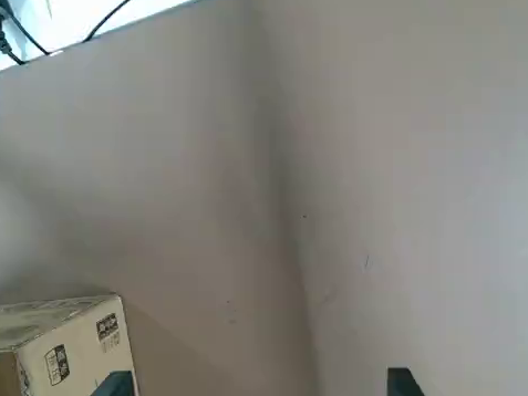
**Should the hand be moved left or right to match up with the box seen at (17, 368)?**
left

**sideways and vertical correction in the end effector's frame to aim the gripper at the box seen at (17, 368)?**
left: 9.7 inches, then down: 4.3 inches

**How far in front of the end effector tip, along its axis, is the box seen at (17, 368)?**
9.1 inches

